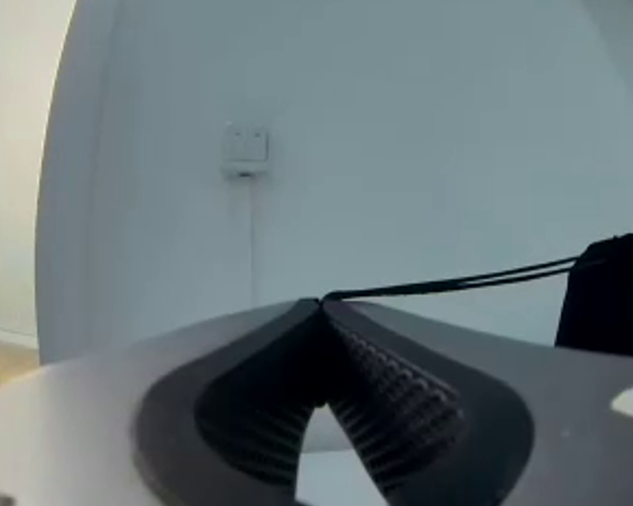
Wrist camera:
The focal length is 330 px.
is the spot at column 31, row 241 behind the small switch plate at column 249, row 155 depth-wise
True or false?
True
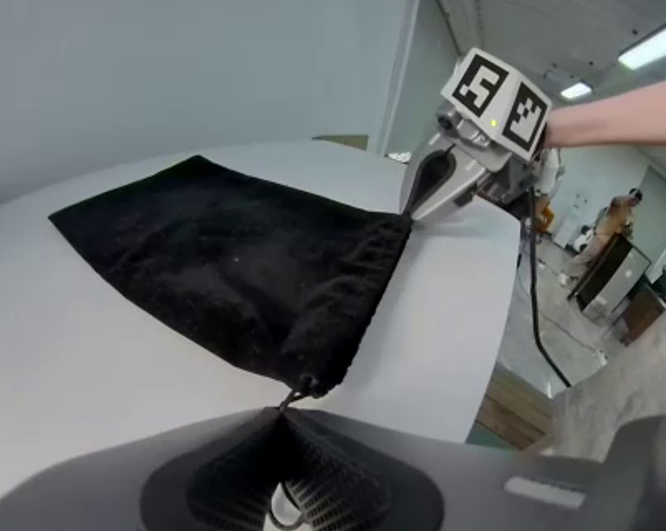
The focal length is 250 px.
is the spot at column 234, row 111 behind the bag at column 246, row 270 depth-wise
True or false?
True
